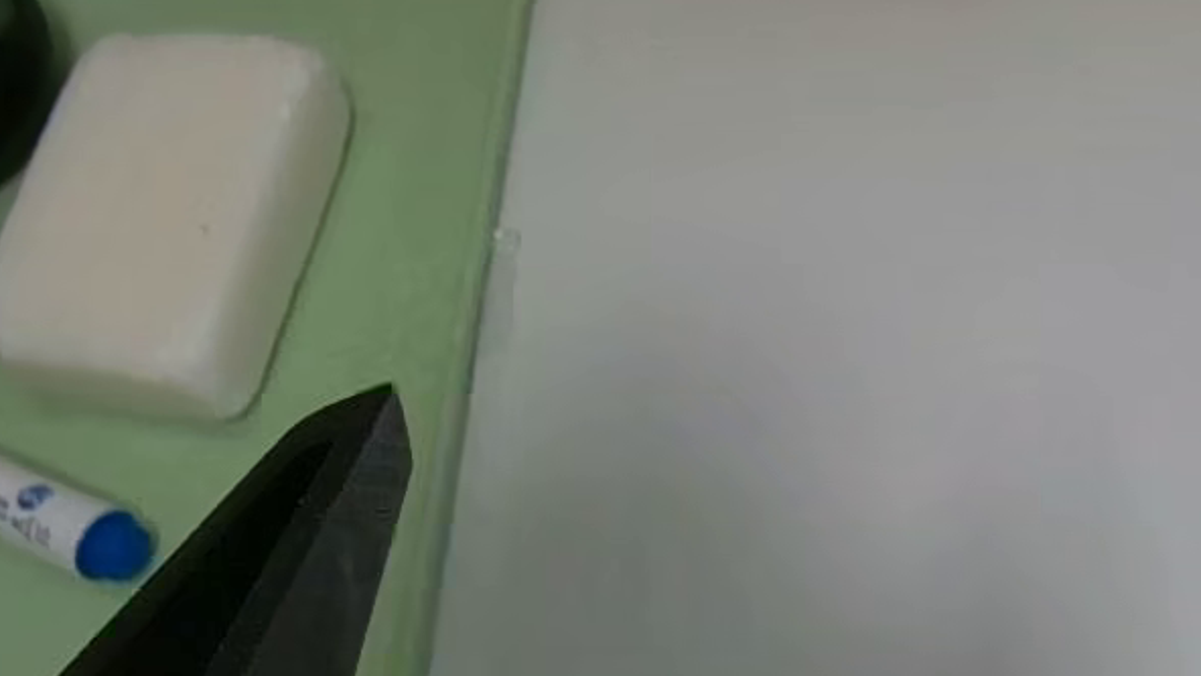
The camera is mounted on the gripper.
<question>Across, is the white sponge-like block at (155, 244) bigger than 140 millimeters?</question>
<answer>No.</answer>
